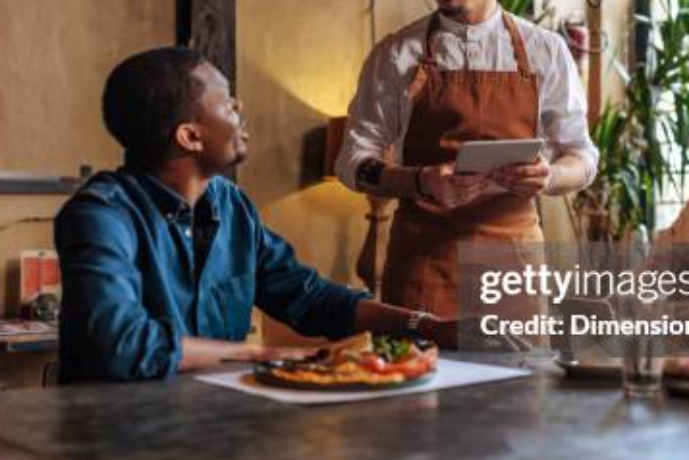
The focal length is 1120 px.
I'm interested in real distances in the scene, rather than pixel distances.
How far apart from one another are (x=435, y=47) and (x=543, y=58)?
0.32 m

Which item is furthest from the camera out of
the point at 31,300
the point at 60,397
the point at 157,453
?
the point at 31,300

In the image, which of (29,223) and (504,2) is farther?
(504,2)

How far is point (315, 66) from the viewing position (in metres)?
5.17

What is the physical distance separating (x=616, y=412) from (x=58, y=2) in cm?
327

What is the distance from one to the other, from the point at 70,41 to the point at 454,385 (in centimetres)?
297

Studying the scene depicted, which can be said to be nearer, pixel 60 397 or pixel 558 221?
pixel 60 397

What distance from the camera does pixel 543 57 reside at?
3288 millimetres

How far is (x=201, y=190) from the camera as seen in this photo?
2.38m

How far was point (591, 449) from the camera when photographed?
4.37ft

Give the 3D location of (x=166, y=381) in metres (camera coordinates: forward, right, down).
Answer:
(1.86, -0.29, 0.25)

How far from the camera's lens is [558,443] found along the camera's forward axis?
1.37 metres

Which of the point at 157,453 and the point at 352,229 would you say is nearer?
the point at 157,453

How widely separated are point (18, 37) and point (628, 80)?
10.4ft

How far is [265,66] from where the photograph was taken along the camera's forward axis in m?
4.97

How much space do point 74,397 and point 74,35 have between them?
2.87 meters

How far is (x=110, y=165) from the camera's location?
14.7 feet

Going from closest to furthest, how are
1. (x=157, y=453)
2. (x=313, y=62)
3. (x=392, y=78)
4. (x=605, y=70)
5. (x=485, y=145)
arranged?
(x=157, y=453) → (x=485, y=145) → (x=392, y=78) → (x=313, y=62) → (x=605, y=70)

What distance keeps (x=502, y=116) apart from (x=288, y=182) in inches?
77.4

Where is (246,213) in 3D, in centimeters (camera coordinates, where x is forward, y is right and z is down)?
(246, -21, -4)

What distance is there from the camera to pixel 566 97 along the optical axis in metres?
3.30

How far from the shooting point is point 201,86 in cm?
236

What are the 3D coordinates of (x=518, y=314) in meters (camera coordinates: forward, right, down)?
(2.86, 0.44, 0.21)
